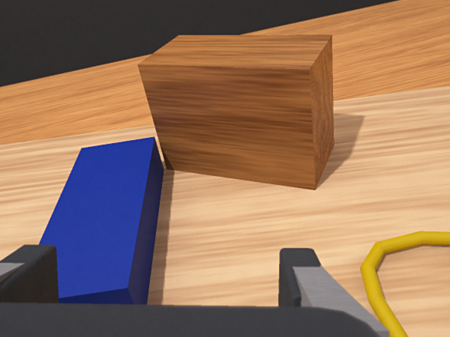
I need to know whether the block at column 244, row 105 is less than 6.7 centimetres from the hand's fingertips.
no
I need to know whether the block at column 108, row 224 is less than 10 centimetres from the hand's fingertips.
yes
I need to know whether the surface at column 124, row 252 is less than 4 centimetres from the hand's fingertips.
no
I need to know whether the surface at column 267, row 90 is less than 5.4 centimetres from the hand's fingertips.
no
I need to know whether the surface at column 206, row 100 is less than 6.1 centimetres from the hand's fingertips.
no
